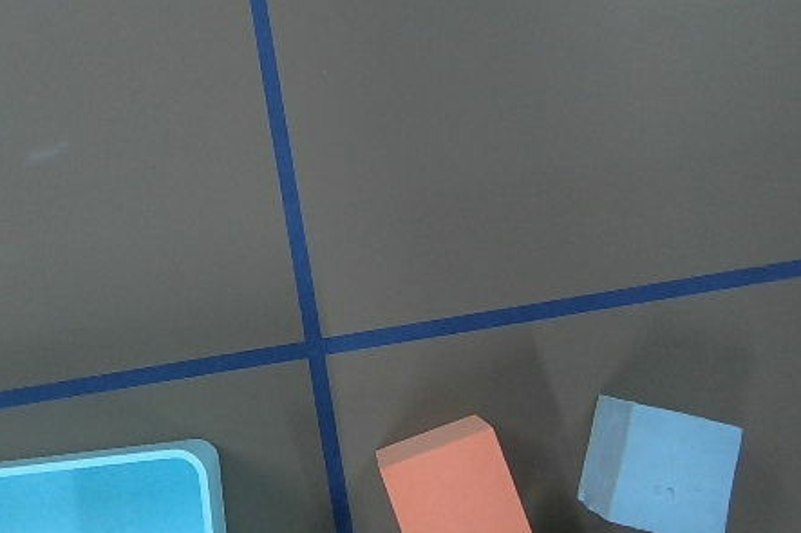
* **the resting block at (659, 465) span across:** 0.076 meters
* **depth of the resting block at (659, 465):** 0.428 meters
